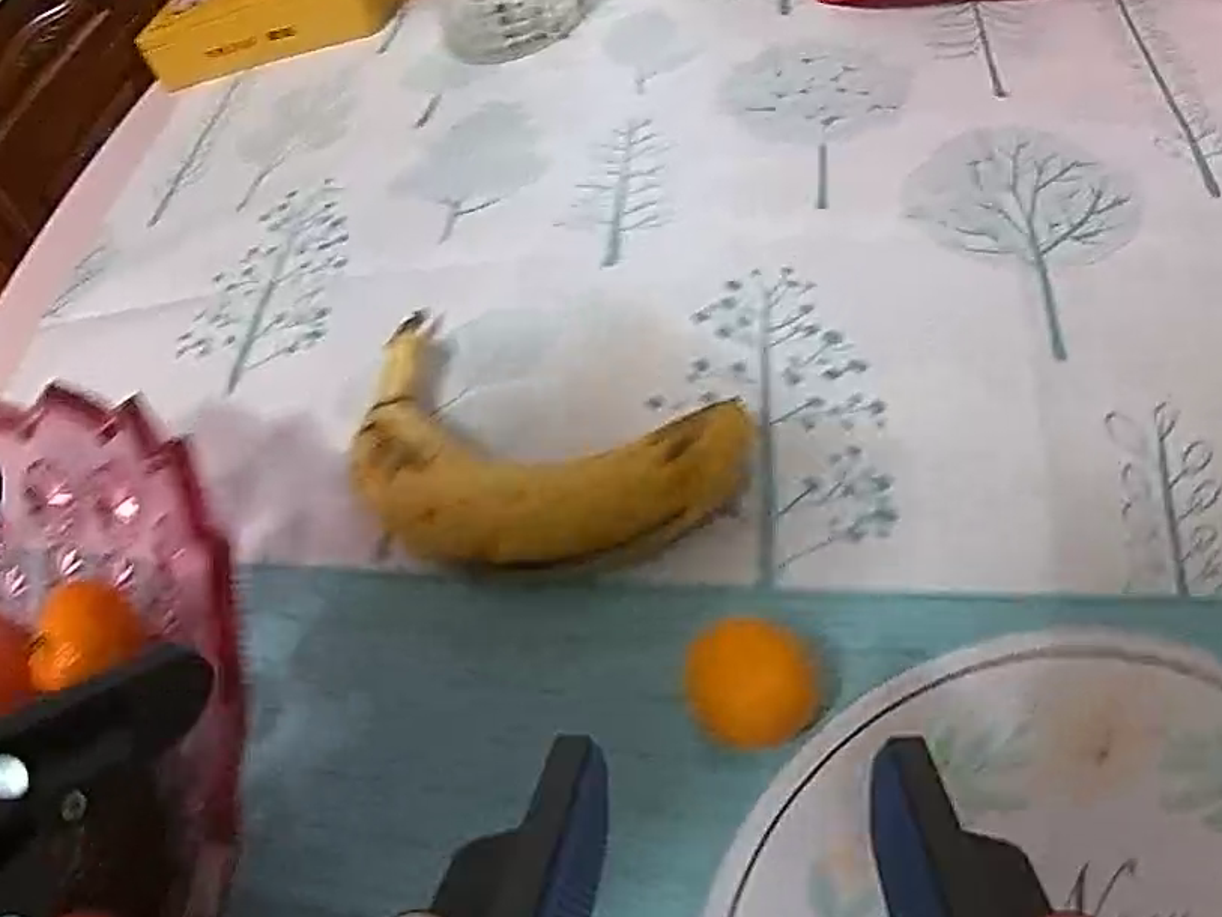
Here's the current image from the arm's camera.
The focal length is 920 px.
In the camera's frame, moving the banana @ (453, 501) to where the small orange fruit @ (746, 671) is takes 3 in to the right, 2 in down and 1 in back.
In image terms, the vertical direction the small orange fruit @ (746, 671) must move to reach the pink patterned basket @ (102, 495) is up.
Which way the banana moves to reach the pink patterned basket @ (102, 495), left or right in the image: left.
